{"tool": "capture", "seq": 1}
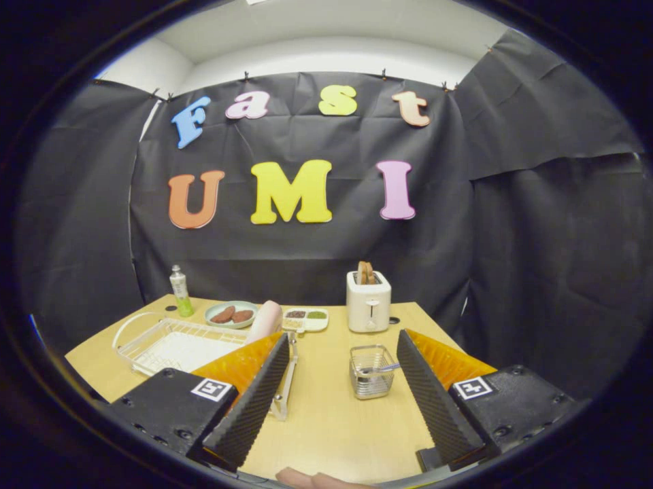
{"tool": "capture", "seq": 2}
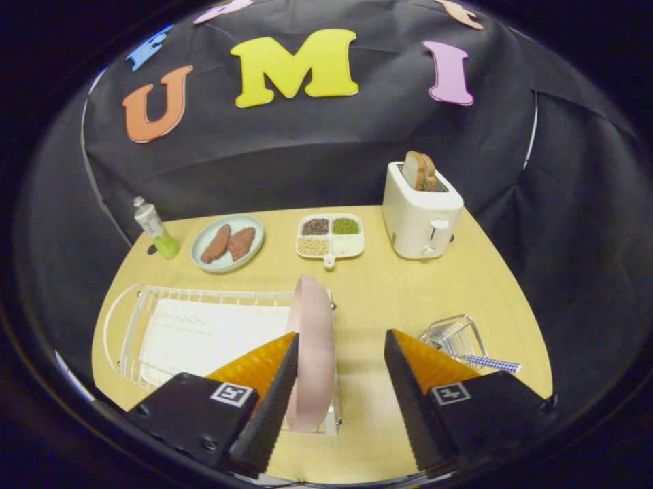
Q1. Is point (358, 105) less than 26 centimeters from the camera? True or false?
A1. False.

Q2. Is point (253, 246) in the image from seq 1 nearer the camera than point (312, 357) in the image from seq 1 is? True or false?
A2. False.

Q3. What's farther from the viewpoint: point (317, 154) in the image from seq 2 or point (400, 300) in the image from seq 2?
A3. Point (317, 154) in the image from seq 2.

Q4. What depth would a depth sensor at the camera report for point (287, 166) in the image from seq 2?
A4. ~61.7 centimeters.

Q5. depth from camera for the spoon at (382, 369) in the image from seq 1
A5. ~30.5 centimeters.

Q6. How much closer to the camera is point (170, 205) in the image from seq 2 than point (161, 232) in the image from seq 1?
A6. 20.3 centimeters.

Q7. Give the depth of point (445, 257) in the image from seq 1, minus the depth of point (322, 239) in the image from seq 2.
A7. 39.7 centimeters.

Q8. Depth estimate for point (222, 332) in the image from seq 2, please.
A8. ~34.6 centimeters.

